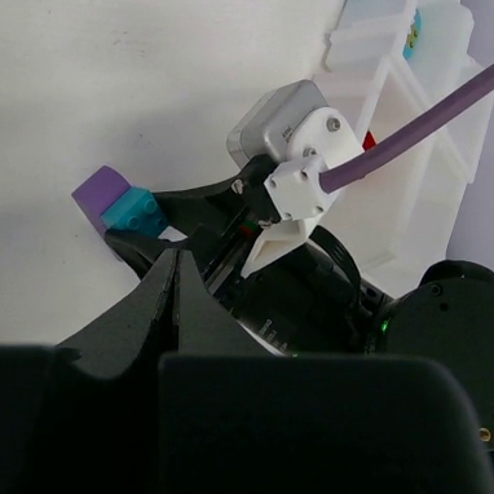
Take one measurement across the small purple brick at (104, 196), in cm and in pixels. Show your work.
Physical span ~ 3.5 cm
Opposite edges: (86, 215), (123, 178)
Span in pixels = sqrt((123 - 86)**2 + (215 - 178)**2) = 52 px
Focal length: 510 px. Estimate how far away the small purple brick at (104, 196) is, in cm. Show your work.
Depth = focal length * physical span / span in pixels = 510 * 3.5 / 52 = 34.3 cm
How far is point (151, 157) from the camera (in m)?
0.37
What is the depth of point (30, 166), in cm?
31.1
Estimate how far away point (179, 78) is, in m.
0.38
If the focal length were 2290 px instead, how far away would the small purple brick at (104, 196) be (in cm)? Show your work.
Depth = focal length * physical span / span in pixels = 2290 * 3.5 / 52 = 154.1 cm
